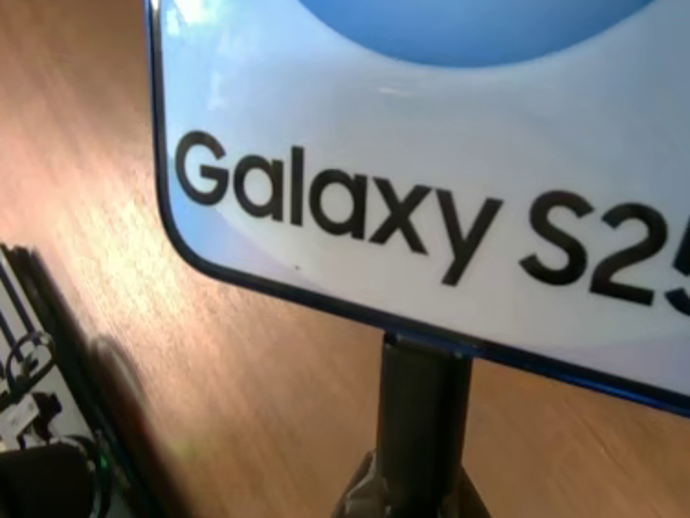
> how far away is the spot at pixel (274, 515) from the camera in this shot
37.9 centimeters
> From where this photo was taken, how far away is the spot at pixel (267, 329)?
40.0 centimeters
> From the camera, how far is the spot at pixel (430, 135)?
5.6 centimeters
> If you measured straight from the spot at pixel (267, 329) to the spot at pixel (274, 515) with a ruler, what would you get?
11.6 centimeters
> Could you work out the distance between the spot at pixel (430, 135) and the spot at pixel (226, 72)?
2.5 centimeters
> What's the camera depth reading for the spot at pixel (98, 17)?
51.6 centimeters
> Depth ordering question: the spot at pixel (265, 79) in front of the spot at pixel (153, 496) relative to the camera?
yes
